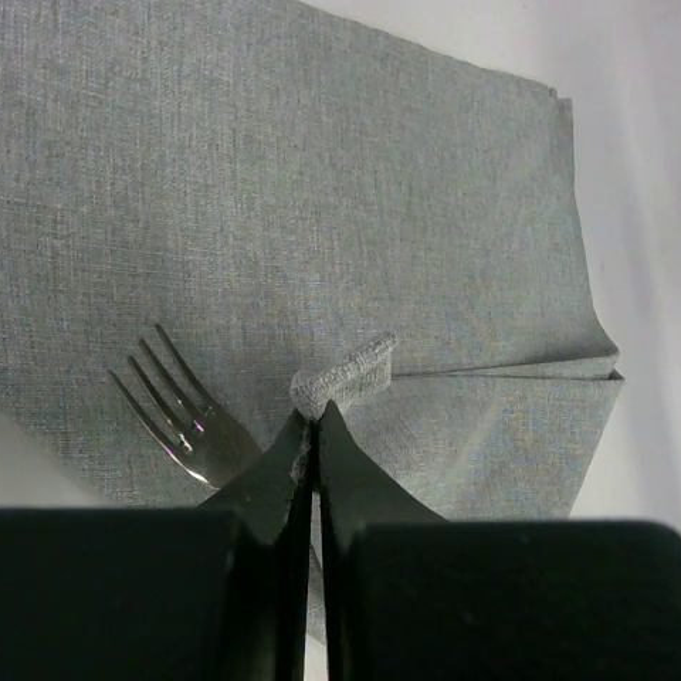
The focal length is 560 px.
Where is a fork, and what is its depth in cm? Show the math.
Pixel: (210, 446)
Opposite edges: (152, 435), (206, 391)
Apparent size = sqrt((206 - 152)**2 + (435 - 391)**2) = 70 px
Physical size ~ 2.3 cm
Distance from the camera = focal length * physical size / apparent size = 560 * 2.3 / 70 = 18.4 cm
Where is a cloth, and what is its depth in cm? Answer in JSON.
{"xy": [273, 178], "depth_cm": 21.8}
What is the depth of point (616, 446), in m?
0.35
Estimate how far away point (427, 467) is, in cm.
24.2
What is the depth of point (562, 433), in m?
0.30
